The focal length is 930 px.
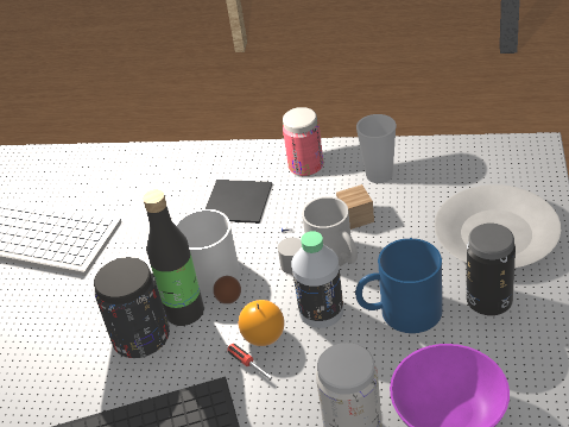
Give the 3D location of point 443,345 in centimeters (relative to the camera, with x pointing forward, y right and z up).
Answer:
(124.9, 21.1, -17.5)

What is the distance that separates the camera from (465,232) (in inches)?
57.72

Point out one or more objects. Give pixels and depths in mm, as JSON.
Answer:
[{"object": "bottle", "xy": [317, 282], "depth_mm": 1298}, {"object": "ball", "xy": [227, 289], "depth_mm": 1389}, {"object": "screwdriver", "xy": [245, 358], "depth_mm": 1315}]

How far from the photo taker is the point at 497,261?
49.81 inches

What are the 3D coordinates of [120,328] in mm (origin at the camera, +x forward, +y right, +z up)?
(1310, -230, -162)

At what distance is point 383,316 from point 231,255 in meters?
0.248

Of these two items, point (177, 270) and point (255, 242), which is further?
point (255, 242)

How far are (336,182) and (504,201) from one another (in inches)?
11.14

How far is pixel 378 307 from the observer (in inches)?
52.86

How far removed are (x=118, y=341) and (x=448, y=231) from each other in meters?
0.533

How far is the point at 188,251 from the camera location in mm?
1327

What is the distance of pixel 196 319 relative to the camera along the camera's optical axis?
4.586 ft

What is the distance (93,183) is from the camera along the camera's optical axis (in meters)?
1.676

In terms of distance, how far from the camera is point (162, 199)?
125.8 centimetres

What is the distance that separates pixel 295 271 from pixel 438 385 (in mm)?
247

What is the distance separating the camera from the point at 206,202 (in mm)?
1599
